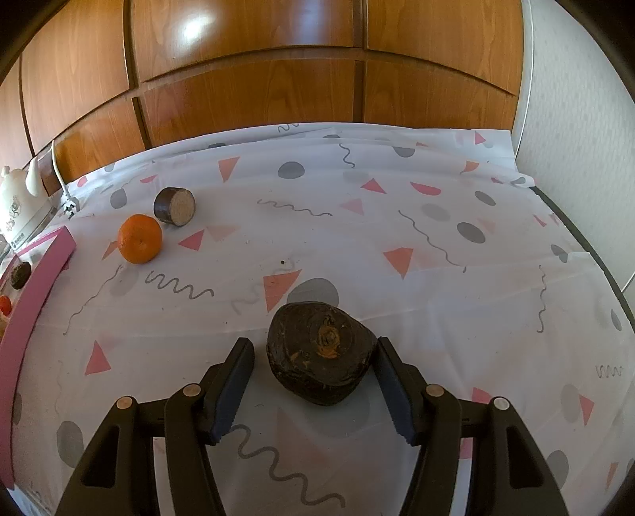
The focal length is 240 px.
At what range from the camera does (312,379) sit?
0.090 meters

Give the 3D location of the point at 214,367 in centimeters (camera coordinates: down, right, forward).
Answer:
(3.8, -4.1, 9.2)

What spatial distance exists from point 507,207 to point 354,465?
1.059 ft

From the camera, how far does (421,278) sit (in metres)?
0.152

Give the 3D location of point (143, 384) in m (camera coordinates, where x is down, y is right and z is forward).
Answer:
(0.060, -0.094, 0.102)

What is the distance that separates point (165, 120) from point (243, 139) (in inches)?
6.25

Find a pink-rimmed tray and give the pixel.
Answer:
[44,274]

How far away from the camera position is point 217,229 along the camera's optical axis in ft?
0.639

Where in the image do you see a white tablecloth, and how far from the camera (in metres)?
(397,206), 0.212 metres

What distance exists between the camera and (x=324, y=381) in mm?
90

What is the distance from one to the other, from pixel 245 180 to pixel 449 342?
0.244 meters

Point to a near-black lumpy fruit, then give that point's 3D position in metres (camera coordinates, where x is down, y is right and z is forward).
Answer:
[320,353], at (0.031, 0.003, 0.096)

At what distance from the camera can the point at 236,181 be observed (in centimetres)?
24.7

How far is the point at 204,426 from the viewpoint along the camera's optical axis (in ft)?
0.198

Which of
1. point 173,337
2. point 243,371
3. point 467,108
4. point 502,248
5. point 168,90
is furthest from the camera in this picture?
point 467,108

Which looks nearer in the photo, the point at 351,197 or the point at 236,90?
the point at 351,197

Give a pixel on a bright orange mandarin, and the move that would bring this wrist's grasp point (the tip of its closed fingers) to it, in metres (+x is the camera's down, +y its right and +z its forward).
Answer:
(140, 238), offset (-0.067, -0.136, 0.026)

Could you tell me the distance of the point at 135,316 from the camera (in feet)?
0.439

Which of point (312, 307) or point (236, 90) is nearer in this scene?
point (312, 307)

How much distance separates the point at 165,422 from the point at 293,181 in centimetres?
23.6

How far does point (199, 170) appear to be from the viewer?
0.239 metres
